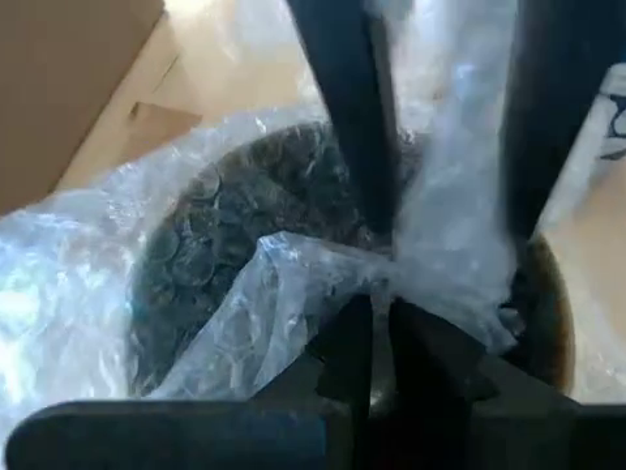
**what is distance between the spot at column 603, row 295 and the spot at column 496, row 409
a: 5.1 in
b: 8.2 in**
b

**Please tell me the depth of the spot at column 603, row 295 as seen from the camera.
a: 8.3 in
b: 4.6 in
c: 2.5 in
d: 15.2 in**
a

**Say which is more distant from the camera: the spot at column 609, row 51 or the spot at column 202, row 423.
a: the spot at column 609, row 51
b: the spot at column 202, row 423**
a

